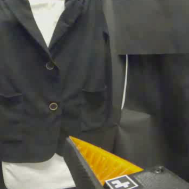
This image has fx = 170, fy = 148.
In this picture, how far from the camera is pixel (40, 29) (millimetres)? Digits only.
423
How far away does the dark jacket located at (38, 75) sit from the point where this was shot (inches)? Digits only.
16.8
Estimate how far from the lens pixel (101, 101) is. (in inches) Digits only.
20.6
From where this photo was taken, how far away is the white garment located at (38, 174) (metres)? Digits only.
0.439
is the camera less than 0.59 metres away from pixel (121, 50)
no
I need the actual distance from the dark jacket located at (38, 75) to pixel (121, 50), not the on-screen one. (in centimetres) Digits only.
74.3
